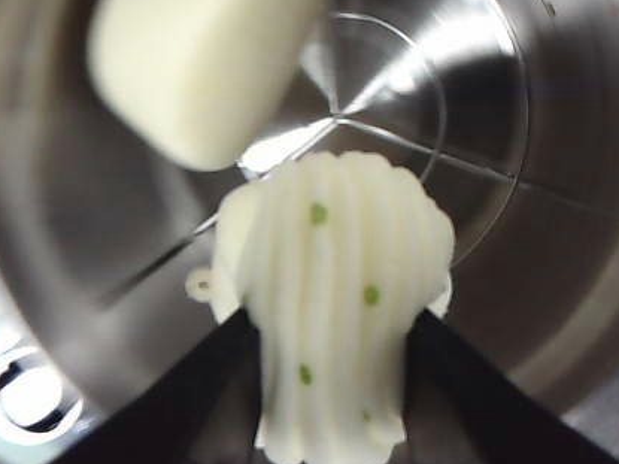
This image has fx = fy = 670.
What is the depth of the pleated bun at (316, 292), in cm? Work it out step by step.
Physical size ≈ 5.4 cm
Endpoints: (266, 455), (361, 152)
Size in the image = √((361 - 266)² + (455 - 152)²) = 318 px
Depth = focal length · physical size / size in the image = 670 · 5.4 / 318 = 11.4 cm
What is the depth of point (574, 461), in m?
0.072
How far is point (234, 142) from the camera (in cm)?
17.0
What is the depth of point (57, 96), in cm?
15.7
